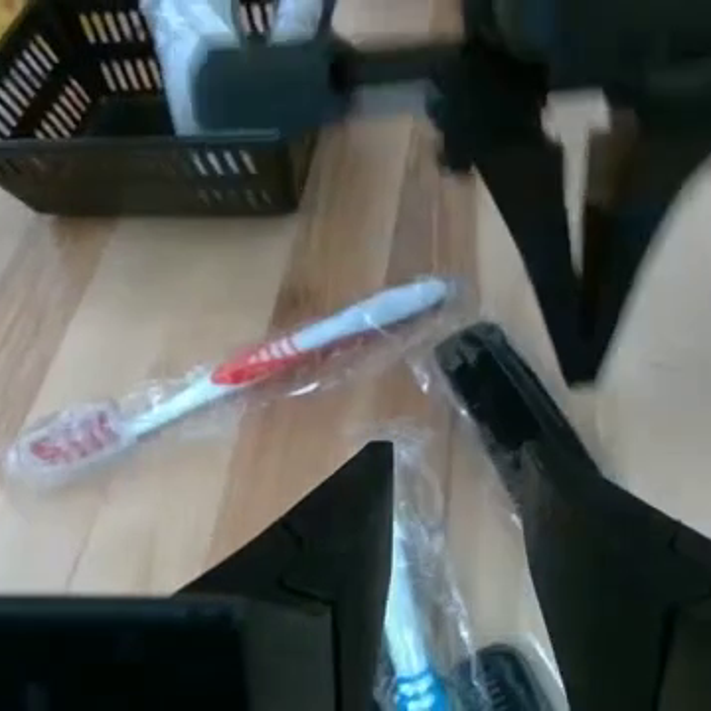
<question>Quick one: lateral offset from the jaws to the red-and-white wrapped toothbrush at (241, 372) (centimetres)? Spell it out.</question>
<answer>seven centimetres to the left</answer>
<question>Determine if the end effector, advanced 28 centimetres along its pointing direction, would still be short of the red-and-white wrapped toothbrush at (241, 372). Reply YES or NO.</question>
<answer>NO</answer>
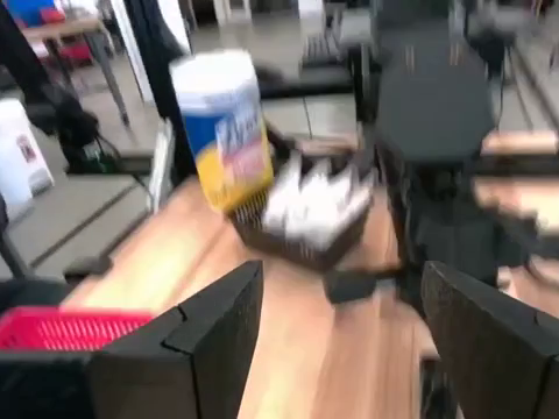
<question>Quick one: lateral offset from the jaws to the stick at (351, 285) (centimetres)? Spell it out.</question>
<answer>two centimetres to the right</answer>
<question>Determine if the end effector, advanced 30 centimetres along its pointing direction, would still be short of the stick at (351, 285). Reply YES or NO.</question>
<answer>NO</answer>
